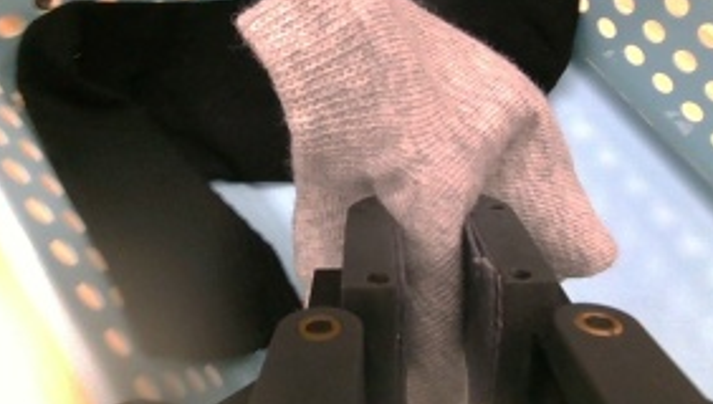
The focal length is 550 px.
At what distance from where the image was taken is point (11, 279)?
0.736 ft

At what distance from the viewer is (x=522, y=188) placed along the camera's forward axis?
0.384 feet

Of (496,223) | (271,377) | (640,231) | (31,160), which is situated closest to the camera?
(271,377)

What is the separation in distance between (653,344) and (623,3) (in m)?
0.168

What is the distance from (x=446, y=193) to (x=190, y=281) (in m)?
0.119

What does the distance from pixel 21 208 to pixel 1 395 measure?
0.108m

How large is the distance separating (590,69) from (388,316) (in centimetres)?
19.0

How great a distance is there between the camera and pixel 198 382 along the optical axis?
171mm

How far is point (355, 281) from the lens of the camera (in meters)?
0.077

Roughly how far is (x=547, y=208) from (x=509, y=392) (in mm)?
50

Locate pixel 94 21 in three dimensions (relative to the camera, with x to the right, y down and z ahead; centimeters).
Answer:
(-9.7, -6.7, 20.7)

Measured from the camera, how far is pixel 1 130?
0.170 meters

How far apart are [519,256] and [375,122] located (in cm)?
3.4

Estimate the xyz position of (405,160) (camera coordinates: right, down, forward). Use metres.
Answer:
(0.009, -0.007, 0.096)

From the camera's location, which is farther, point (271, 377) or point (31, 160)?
point (31, 160)

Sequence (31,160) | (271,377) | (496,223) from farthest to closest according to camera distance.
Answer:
(31,160)
(496,223)
(271,377)

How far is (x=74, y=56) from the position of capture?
7.89 inches

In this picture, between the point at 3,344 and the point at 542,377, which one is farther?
the point at 3,344

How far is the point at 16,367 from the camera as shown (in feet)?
0.706

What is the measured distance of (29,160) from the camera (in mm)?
173

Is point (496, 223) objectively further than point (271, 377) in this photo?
Yes

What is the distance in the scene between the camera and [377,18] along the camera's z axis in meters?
0.092

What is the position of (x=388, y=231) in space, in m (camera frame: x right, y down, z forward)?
(0.005, 0.005, 0.093)
